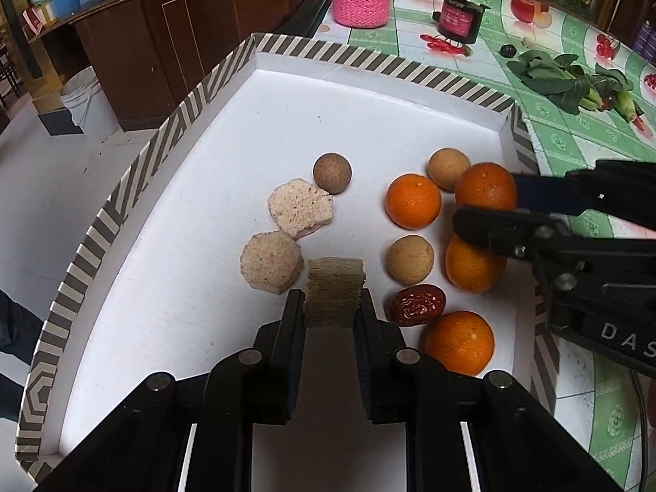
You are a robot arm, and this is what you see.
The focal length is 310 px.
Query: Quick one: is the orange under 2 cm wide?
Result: No
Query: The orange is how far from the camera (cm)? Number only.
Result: 15.3
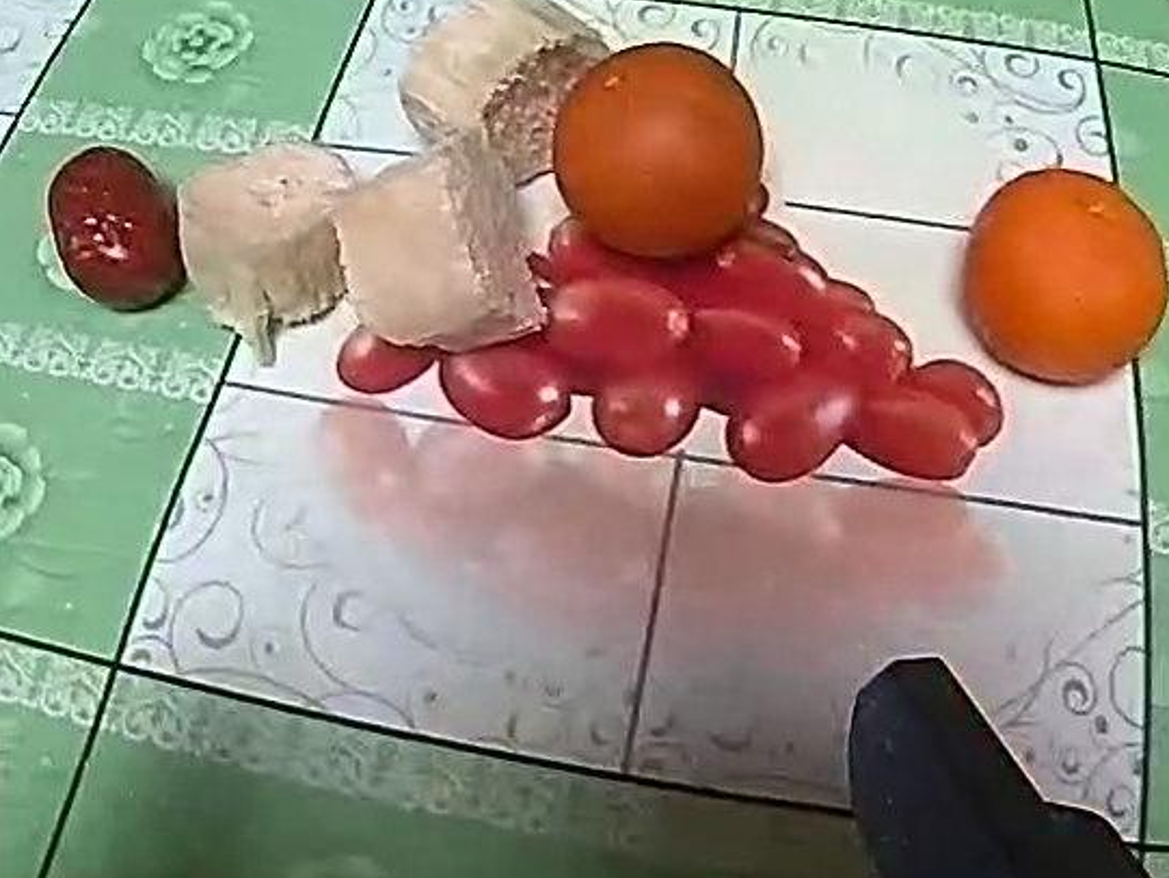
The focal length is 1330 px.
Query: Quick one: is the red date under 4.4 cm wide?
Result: Yes
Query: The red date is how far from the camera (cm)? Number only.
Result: 19.9
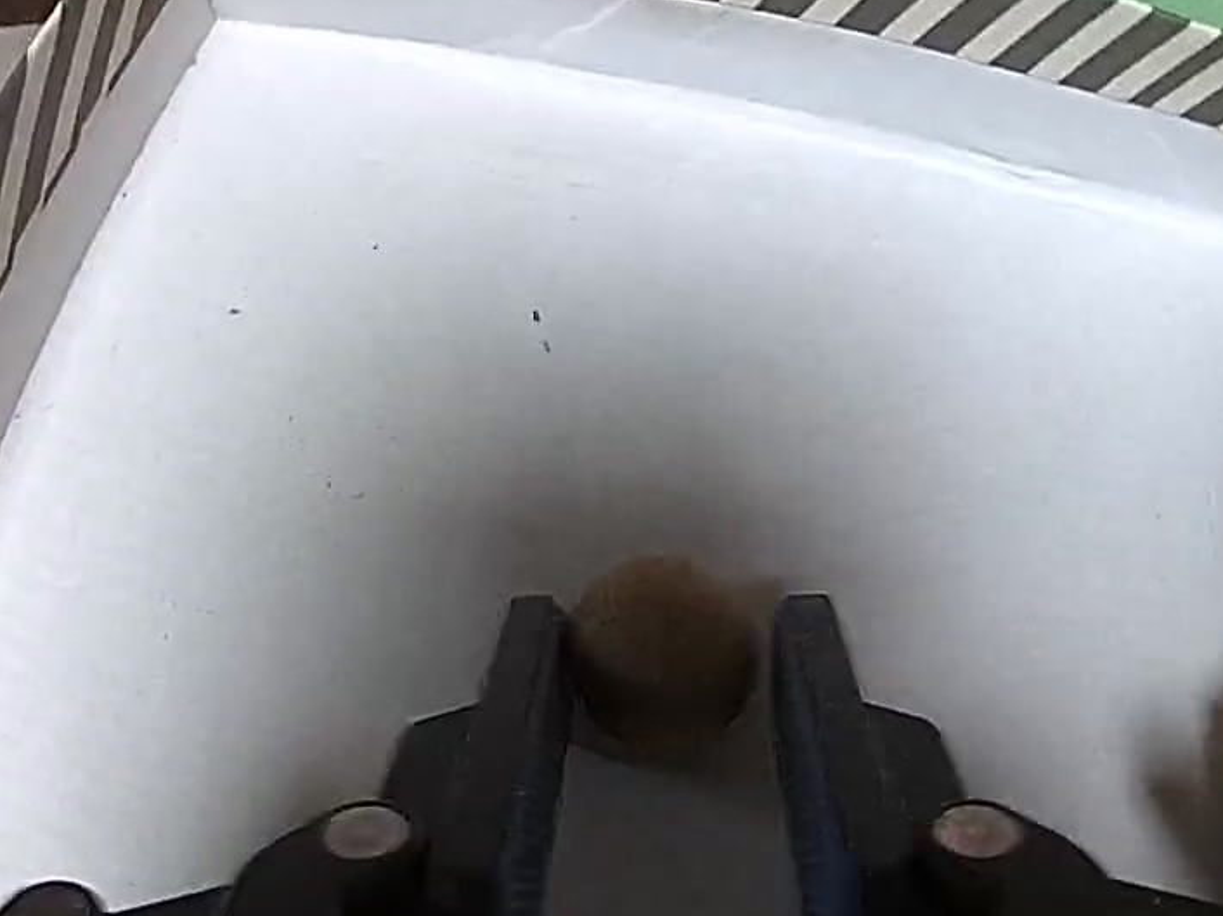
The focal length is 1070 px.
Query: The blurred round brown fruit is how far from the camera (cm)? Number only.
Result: 11.1
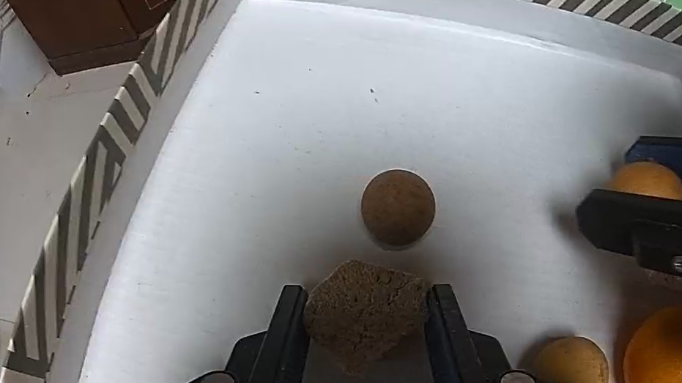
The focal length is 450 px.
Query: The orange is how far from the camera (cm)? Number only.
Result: 9.5
